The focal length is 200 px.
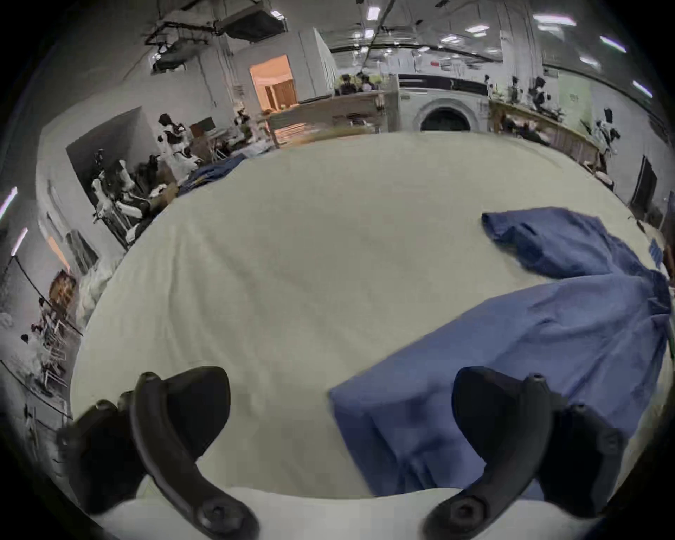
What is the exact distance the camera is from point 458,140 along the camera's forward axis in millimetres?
491

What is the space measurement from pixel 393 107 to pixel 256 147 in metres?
2.84

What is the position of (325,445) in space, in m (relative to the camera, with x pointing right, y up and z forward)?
(-0.009, -0.118, 0.102)

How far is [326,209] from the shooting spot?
0.28m

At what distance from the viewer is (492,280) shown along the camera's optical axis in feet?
0.52

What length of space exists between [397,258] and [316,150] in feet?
1.75

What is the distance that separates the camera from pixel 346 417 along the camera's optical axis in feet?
0.36

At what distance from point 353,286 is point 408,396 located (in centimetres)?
10.7

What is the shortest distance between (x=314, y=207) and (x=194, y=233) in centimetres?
25.4

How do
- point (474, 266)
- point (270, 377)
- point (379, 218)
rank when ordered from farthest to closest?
point (379, 218), point (474, 266), point (270, 377)

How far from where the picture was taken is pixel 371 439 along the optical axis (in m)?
0.10

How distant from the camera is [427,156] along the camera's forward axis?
1.290 feet

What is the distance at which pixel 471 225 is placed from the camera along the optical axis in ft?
0.70

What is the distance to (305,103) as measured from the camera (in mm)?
935

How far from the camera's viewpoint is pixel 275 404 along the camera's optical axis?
12.6 cm

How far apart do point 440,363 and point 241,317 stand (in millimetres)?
181

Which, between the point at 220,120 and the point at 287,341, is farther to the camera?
the point at 220,120

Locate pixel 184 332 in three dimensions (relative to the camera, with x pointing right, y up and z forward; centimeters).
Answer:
(-17.9, -7.1, 18.2)

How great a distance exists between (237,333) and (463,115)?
4.688 ft

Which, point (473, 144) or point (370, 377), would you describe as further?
point (473, 144)

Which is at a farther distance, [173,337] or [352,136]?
[352,136]

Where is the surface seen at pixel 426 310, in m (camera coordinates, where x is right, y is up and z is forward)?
(0.074, -0.034, 0.156)

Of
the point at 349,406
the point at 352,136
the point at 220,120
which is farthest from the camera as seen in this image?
the point at 220,120
